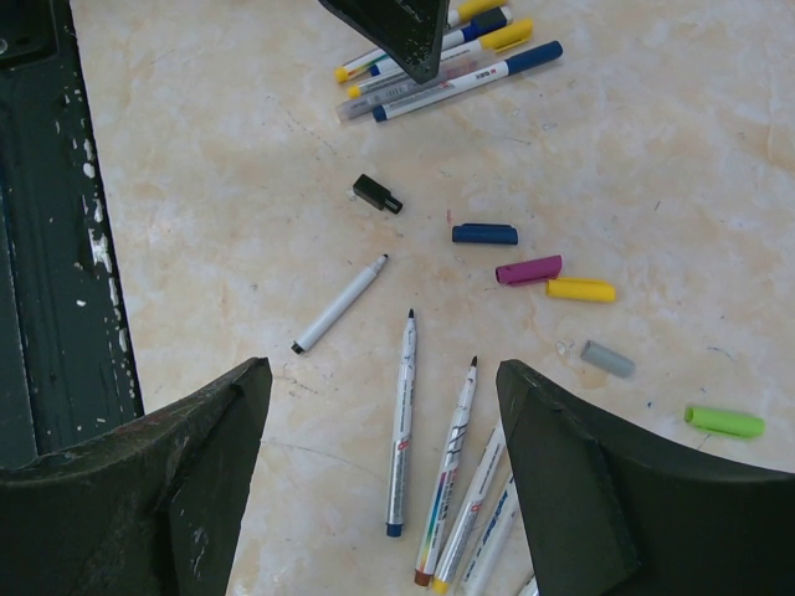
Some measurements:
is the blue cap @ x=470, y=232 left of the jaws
nope
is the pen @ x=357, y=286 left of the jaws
yep
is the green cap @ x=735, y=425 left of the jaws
nope
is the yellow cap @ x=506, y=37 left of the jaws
nope
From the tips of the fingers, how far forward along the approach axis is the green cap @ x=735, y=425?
~1.9 inches
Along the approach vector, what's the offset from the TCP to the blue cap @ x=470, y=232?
~6.1 inches
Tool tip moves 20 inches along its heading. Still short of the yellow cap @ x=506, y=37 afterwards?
nope
